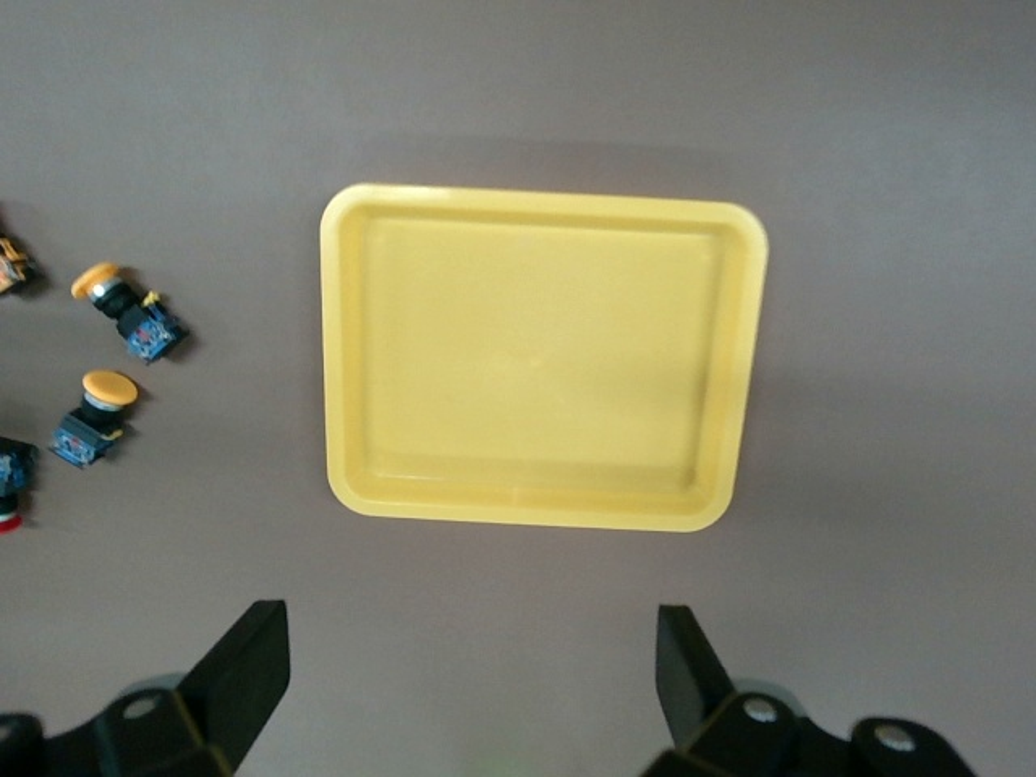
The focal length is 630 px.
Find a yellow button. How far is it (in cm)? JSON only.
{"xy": [102, 384], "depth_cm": 50.0}
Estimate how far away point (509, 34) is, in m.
0.45
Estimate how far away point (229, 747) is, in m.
0.12
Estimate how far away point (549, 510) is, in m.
0.53
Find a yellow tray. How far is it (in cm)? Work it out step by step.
Position in the image: (538, 355)
Edge pixels: (324, 347), (748, 369)
Apparent span = sqrt((748 - 324)**2 + (369 - 347)**2) = 425 px
Actual span ~ 33.2 cm
Depth = focal length * actual span / apparent span = 630 * 33.2 / 425 = 49.2 cm
